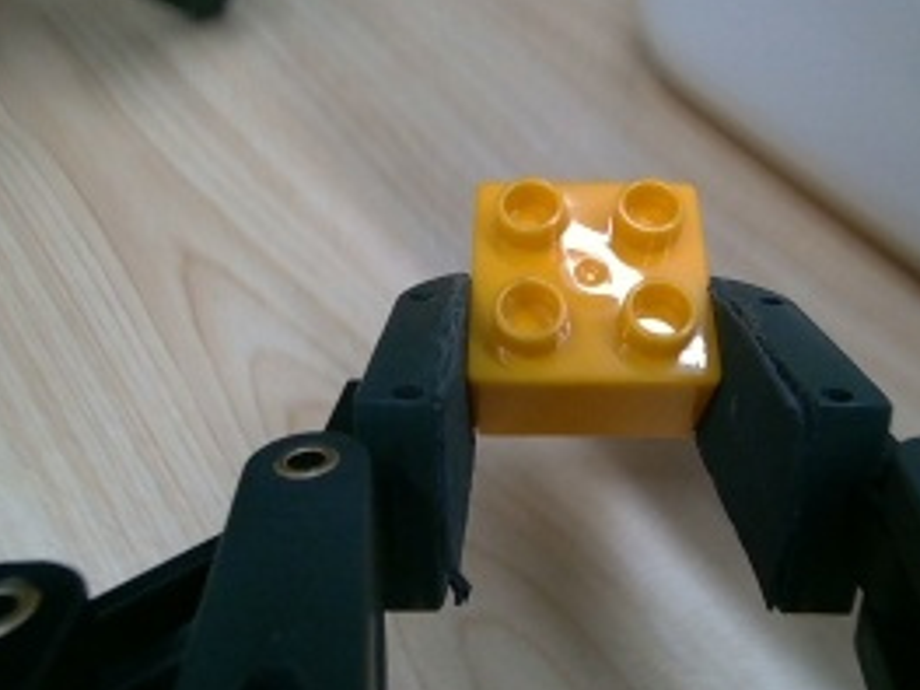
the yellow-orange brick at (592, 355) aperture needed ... 3.0 cm
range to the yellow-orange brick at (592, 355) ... 9.4 cm
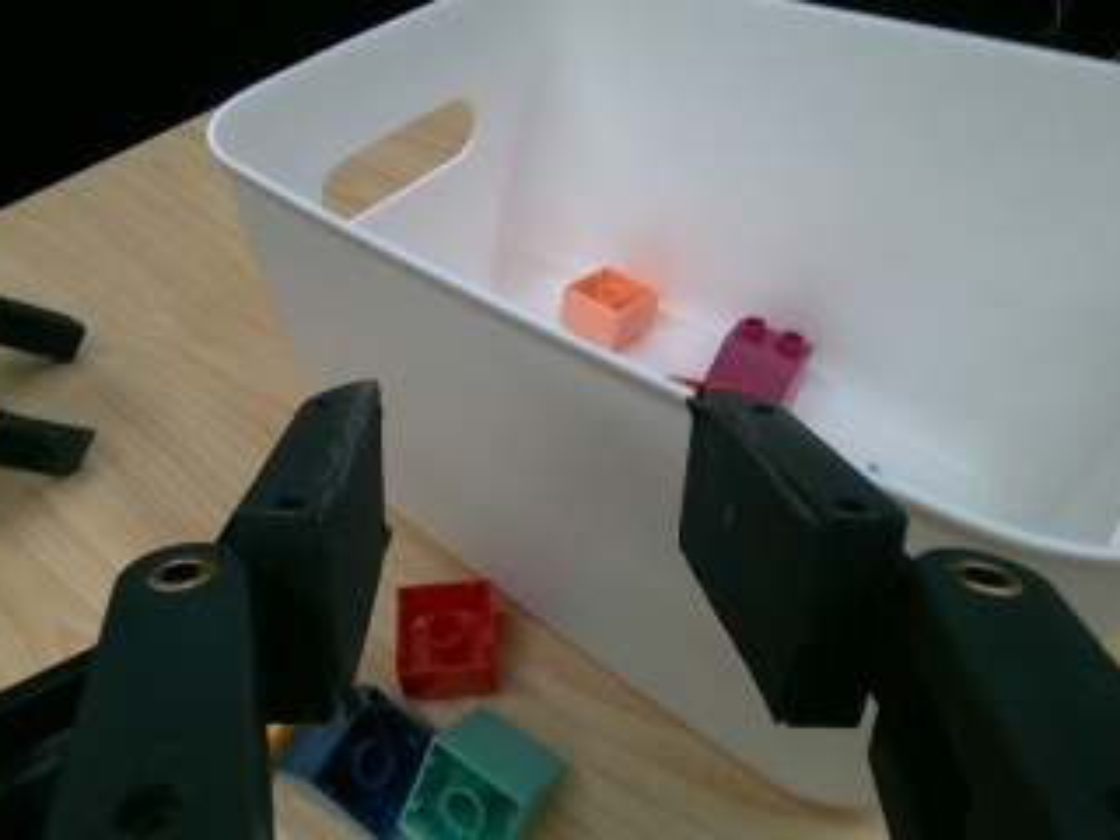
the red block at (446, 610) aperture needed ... 3.2 cm
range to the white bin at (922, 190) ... 25.7 cm
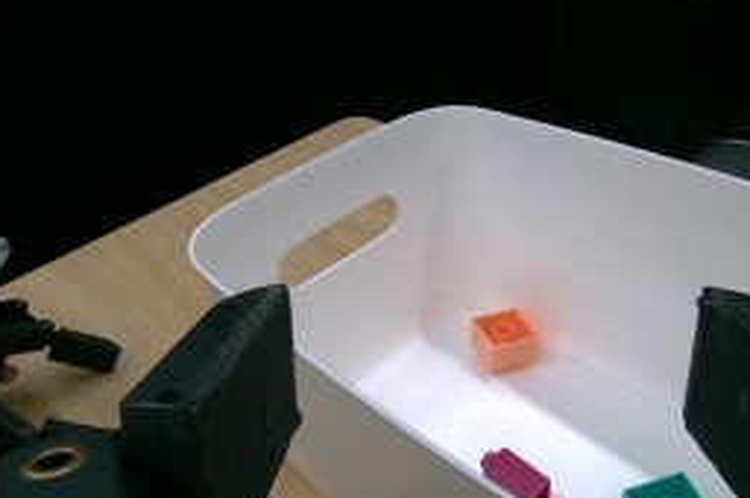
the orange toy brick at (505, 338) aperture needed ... 3.8 cm
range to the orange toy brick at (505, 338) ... 38.3 cm
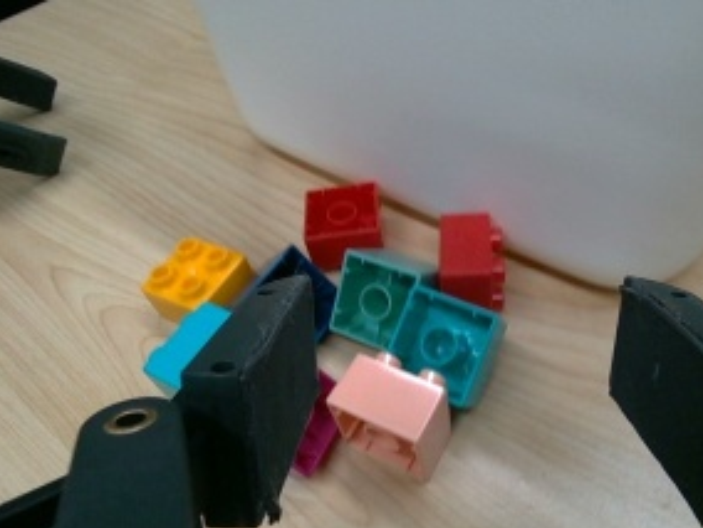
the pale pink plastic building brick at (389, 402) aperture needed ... 4.1 cm
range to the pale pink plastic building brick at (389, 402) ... 15.8 cm
